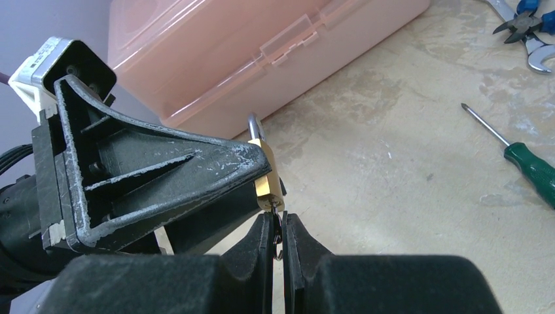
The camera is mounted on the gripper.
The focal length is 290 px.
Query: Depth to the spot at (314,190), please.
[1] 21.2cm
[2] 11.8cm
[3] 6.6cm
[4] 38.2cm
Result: 4
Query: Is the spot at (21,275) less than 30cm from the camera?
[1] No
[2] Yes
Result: 2
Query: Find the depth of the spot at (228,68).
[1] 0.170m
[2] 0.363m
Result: 2
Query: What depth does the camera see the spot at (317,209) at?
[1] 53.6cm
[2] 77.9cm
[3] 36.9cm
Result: 3
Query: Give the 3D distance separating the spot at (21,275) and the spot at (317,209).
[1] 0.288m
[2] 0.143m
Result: 1
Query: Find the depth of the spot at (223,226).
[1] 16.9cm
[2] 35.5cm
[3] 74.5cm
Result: 1
